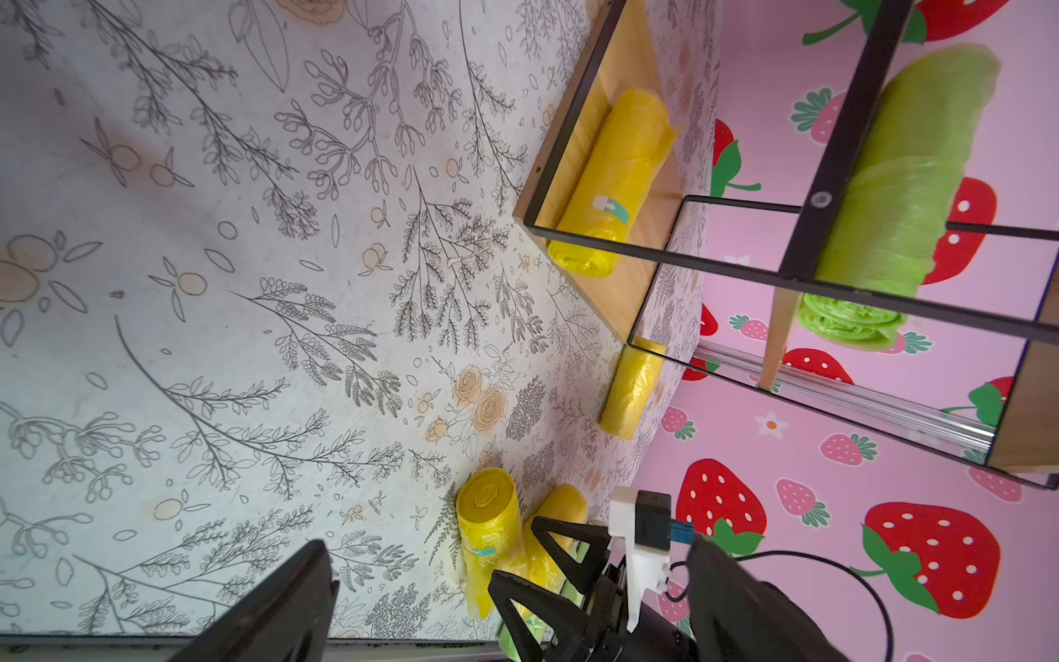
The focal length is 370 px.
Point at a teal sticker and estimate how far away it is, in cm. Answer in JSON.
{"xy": [604, 203], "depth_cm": 26.1}
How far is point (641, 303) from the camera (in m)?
0.491
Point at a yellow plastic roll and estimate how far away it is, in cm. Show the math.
Pixel: (637, 370)
Edges: (616, 436), (644, 352)
Span in the image = √((644 − 616)² + (436 − 352)²) = 89 px
Physical span ≈ 11.1 cm
Depth = focal length × physical span / span in the image = 370 × 11.1 / 89 = 46.1 cm
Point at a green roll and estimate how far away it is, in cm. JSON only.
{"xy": [888, 230], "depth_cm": 19.6}
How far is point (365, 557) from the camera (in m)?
0.243
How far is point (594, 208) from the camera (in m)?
0.262
